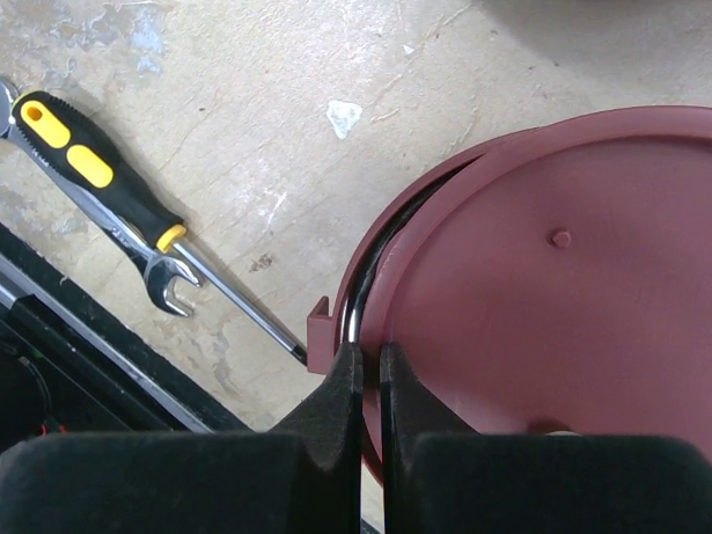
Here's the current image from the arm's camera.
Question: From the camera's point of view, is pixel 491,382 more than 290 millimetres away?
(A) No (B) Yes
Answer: A

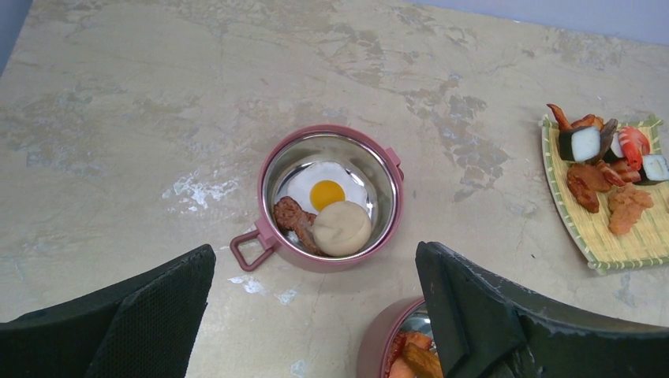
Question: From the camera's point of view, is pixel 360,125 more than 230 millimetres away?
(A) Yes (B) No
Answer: A

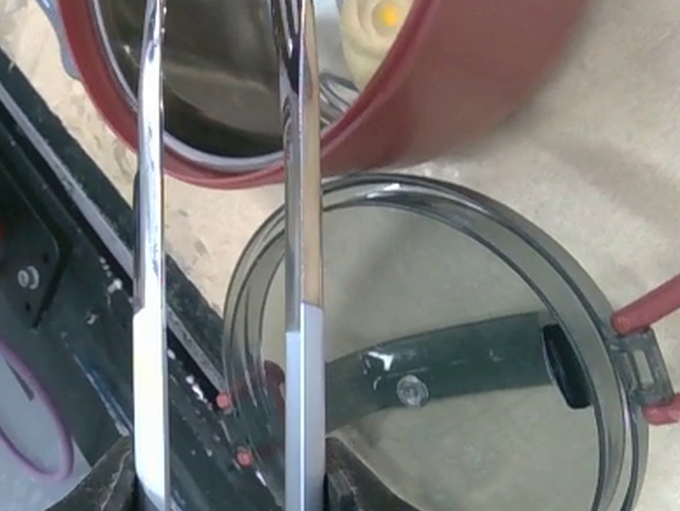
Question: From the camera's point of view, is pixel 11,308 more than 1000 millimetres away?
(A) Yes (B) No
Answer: B

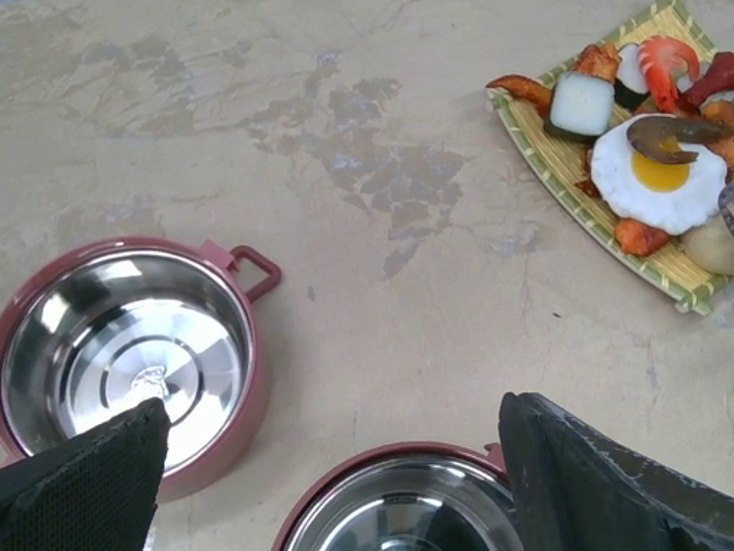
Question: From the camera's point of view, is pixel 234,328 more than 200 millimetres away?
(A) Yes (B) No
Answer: A

